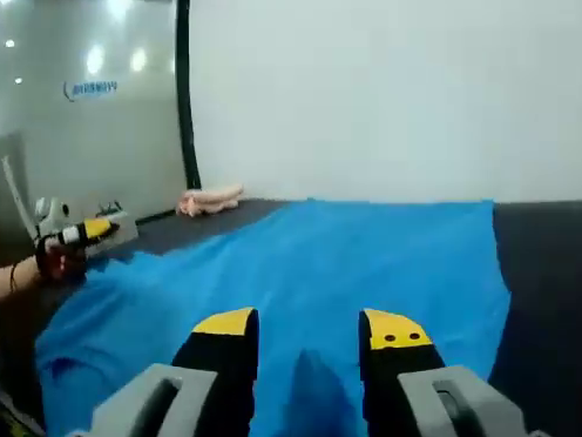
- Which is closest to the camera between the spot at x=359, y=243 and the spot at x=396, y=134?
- Looks like the spot at x=359, y=243.
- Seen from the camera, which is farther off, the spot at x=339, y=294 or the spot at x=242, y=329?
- The spot at x=339, y=294, it's more distant.
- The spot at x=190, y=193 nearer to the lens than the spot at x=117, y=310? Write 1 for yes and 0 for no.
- 0
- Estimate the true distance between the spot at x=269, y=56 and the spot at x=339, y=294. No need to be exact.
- That's roughly 713 mm.
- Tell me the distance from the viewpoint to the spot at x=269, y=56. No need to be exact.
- About 646 mm.
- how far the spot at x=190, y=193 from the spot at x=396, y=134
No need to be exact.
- Straight line: 602 mm.
